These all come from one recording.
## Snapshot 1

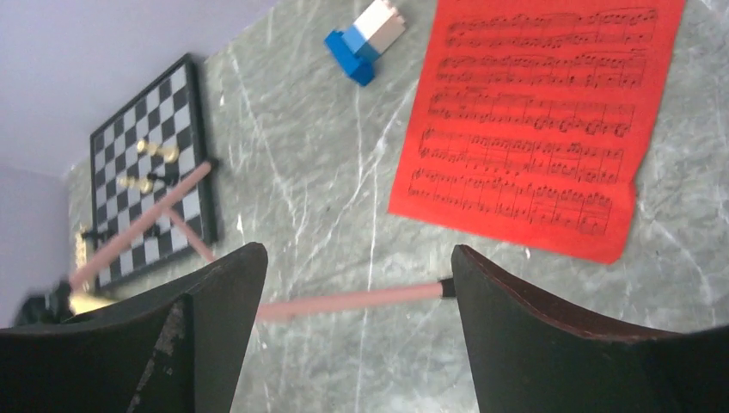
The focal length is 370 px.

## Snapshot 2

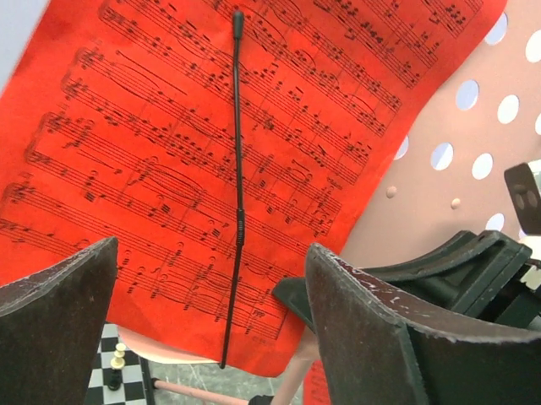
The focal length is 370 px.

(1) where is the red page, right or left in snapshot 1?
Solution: Right
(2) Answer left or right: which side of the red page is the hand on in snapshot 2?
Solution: Right
